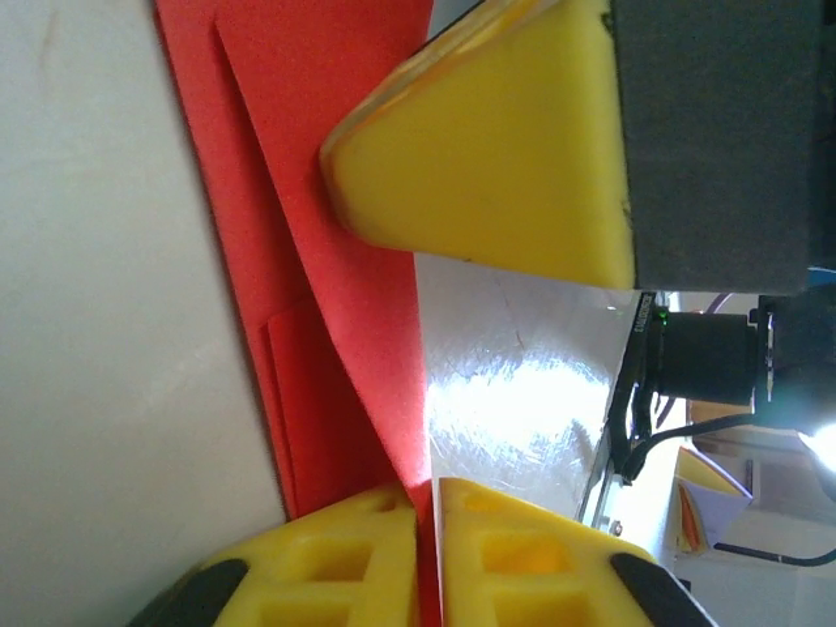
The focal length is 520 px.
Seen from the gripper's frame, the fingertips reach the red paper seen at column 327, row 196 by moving 16 mm left, 54 mm up and 9 mm forward.
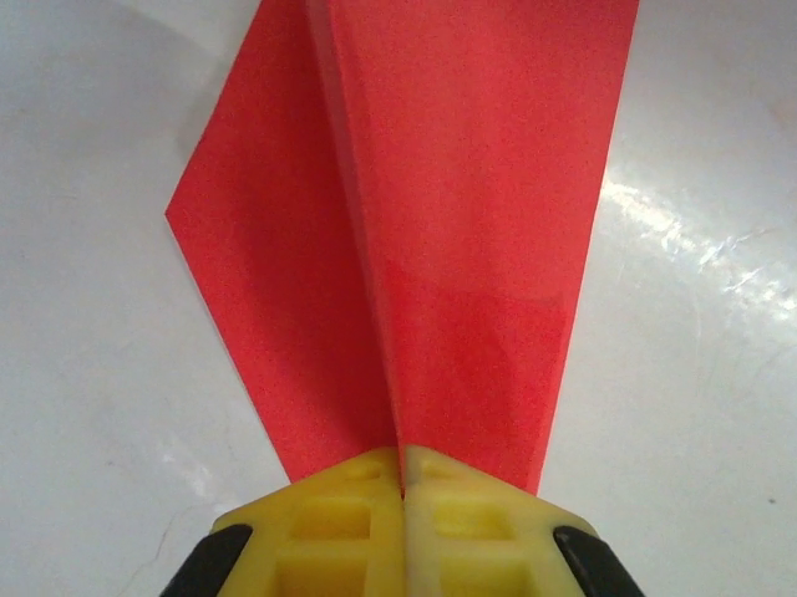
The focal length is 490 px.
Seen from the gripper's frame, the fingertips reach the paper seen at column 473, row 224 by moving 15 mm right, 38 mm up and 35 mm forward.
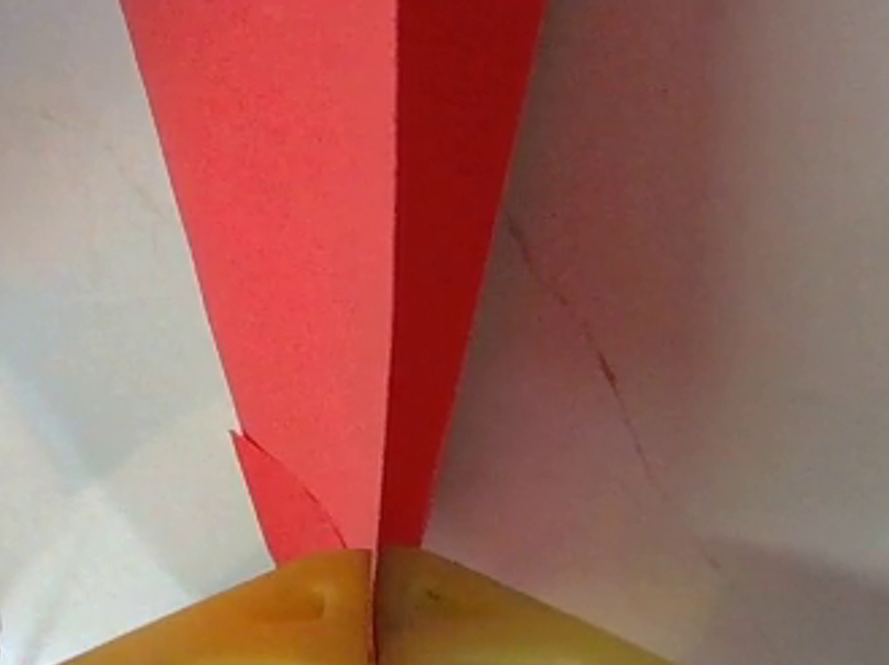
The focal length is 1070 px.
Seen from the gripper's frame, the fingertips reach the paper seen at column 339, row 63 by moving 4 mm left, 40 mm up and 31 mm forward.
